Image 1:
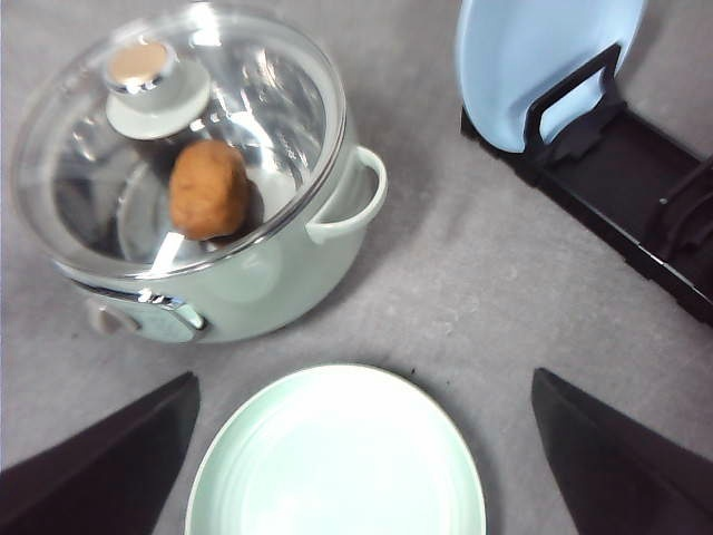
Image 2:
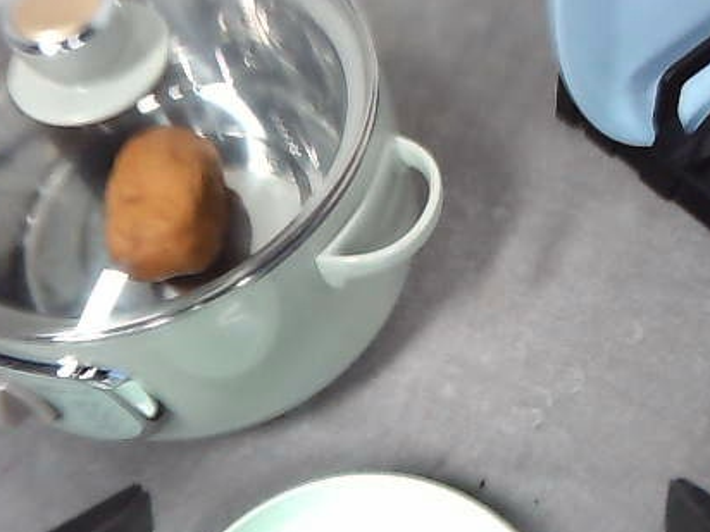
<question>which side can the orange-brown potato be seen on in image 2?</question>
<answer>left</answer>
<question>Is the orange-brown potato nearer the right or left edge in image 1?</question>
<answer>left</answer>
